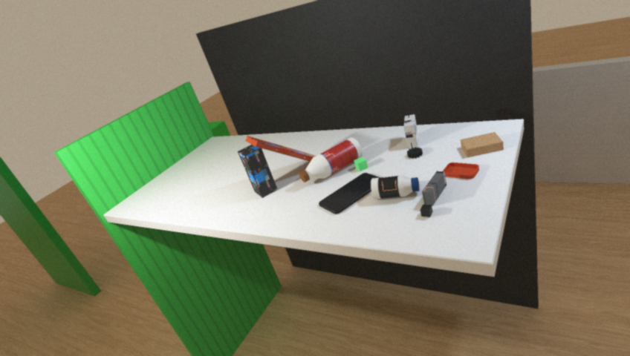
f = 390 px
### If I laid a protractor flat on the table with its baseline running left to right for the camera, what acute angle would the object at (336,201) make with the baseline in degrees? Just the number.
36

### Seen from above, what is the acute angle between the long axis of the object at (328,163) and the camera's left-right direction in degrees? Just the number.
31

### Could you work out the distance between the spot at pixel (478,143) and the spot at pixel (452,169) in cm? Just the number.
10

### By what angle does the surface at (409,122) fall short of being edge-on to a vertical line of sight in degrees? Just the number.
88

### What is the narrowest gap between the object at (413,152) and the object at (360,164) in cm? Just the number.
10

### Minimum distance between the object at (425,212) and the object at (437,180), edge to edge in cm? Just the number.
2

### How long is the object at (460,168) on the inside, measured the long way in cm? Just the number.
7

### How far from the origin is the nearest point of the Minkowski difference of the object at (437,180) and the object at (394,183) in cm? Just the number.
2

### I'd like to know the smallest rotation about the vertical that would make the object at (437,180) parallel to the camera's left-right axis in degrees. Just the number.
53

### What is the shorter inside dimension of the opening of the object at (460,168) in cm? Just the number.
4

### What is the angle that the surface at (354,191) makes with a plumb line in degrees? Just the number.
90

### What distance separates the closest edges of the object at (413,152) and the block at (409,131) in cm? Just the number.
2

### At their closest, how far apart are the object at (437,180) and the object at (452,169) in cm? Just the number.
3

